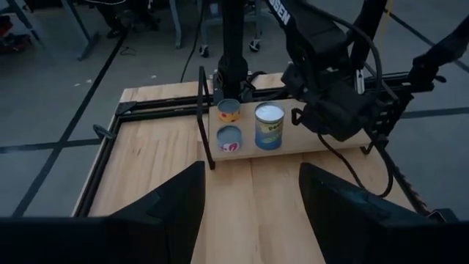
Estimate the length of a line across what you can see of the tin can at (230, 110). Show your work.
Actual size ≈ 5.8 cm
Endpoints: (218, 110), (239, 110)
Size in the image = 239 − 218 = 21 px
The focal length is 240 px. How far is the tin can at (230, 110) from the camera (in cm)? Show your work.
Depth = focal length × actual size / size in the image = 240 × 5.8 / 21 = 66.3 cm
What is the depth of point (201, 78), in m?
0.586
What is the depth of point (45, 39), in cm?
338.6
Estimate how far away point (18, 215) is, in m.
1.507
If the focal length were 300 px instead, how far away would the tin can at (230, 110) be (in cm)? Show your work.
Depth = focal length × actual size / size in the image = 300 × 5.8 / 21 = 82.9 cm
